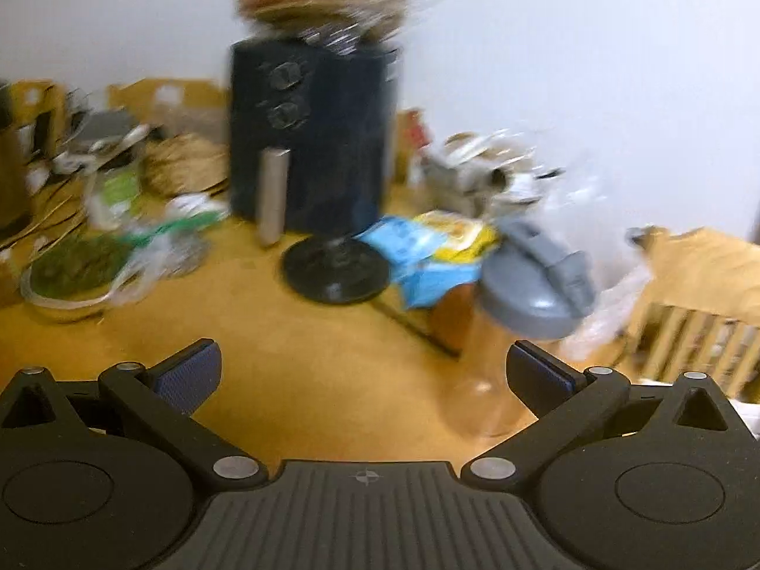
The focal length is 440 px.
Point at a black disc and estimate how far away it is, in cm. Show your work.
Position in the image: (332, 271)
Endpoints: (281, 269), (389, 271)
Apparent size = √((389 - 281)² + (271 - 269)²) = 108 px
Physical size ≈ 14.1 cm
Depth = focal length × physical size / apparent size = 440 × 14.1 / 108 = 57.4 cm
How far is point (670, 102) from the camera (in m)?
0.758
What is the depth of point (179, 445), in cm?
6.1
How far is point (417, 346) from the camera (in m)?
0.487
